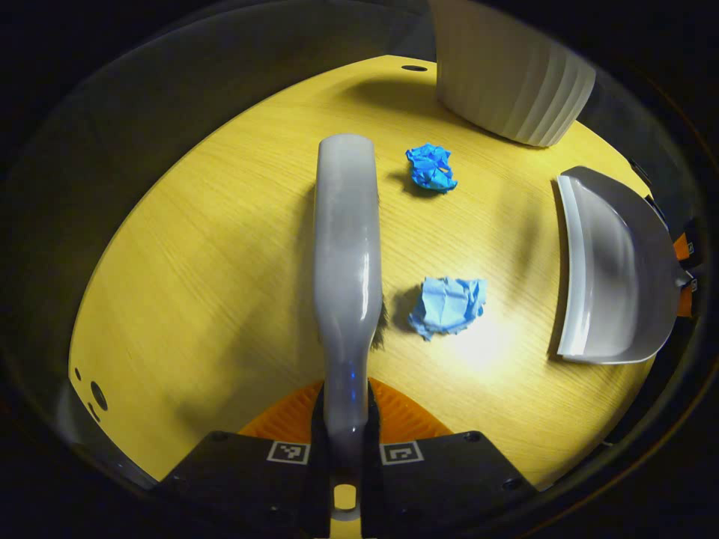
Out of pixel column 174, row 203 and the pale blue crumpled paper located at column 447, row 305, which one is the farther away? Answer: Pixel column 174, row 203 lies farther out.
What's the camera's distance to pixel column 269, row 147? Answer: Approximately 0.224 m.
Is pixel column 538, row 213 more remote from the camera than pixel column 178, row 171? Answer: no
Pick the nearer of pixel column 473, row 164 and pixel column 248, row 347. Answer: Pixel column 248, row 347 is closer.
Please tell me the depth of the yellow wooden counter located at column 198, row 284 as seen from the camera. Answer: Somewhere near 0.175 m.
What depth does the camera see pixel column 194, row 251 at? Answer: Its depth is about 0.186 m.
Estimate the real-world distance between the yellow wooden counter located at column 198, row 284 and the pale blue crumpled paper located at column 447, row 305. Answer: It's about 0.193 m.
